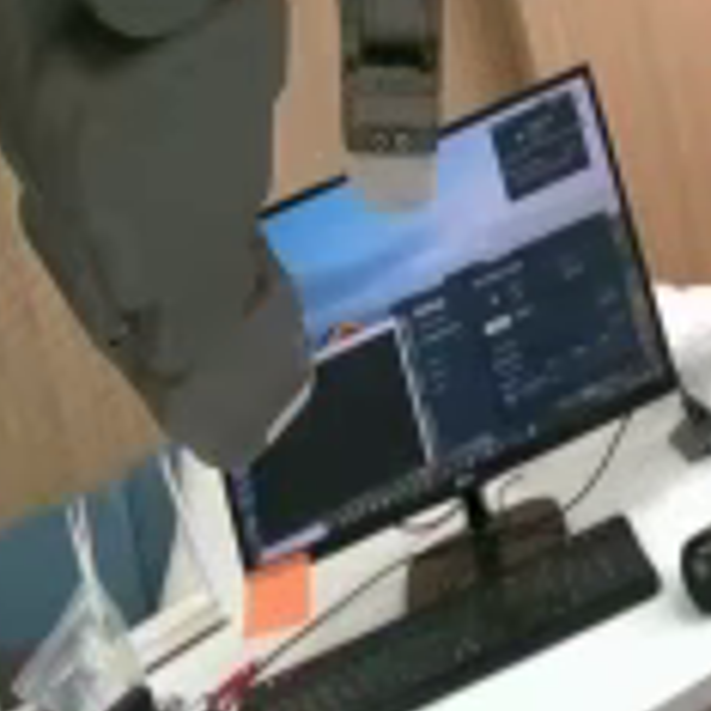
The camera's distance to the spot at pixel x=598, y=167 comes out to 97.9 centimetres.
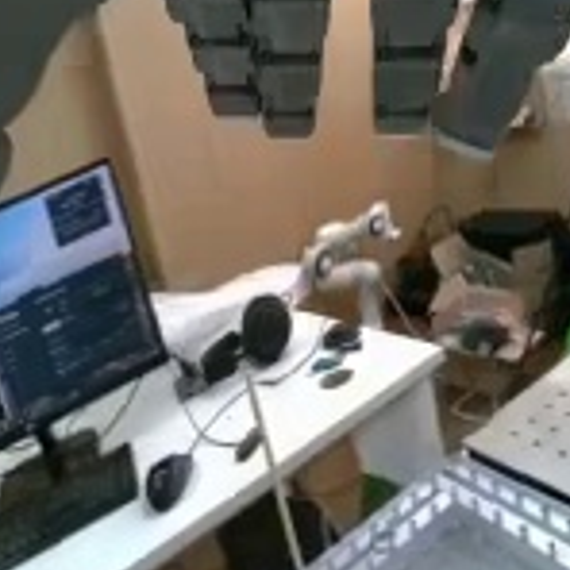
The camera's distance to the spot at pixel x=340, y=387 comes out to 90.9 centimetres.
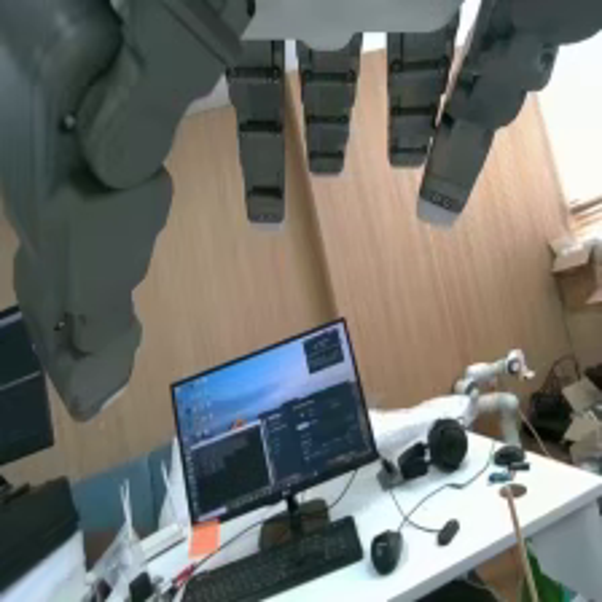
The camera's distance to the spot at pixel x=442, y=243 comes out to 293.3 centimetres.
